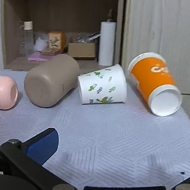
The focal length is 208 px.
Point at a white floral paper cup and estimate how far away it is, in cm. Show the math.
Location: (103, 88)
Endpoints: (78, 86), (126, 83)
Apparent size = sqrt((126 - 78)^2 + (86 - 83)^2) = 48 px
True size ≈ 8.6 cm
Distance = focal length * true size / apparent size = 208 * 8.6 / 48 = 37.3 cm
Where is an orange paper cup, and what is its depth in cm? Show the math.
Location: (154, 82)
Endpoints: (139, 94), (171, 74)
Apparent size = sqrt((171 - 139)^2 + (94 - 74)^2) = 38 px
True size ≈ 7.0 cm
Distance = focal length * true size / apparent size = 208 * 7.0 / 38 = 38.3 cm
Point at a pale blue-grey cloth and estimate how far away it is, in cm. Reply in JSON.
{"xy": [99, 135], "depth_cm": 30.0}
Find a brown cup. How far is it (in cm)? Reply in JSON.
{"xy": [51, 83], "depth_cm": 32.8}
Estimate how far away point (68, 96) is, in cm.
40.1
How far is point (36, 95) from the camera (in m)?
0.336
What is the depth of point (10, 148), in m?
0.079
